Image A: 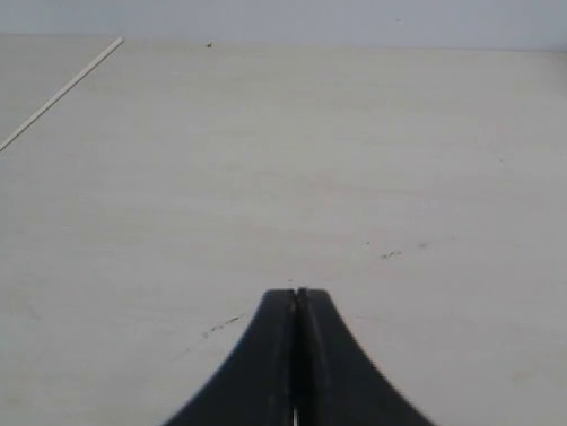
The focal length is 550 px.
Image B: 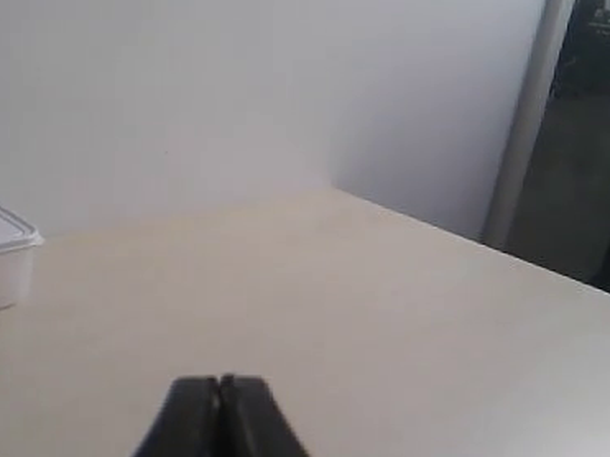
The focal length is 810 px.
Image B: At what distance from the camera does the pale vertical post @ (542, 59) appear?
150 centimetres
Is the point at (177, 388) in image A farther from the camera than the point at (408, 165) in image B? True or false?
False
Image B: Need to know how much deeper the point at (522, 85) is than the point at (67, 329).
88 centimetres
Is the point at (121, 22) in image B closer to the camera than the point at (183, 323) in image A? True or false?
False
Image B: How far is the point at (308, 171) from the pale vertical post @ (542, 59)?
61 centimetres
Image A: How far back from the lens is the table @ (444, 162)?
46 centimetres
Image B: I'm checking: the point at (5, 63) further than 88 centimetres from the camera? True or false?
False
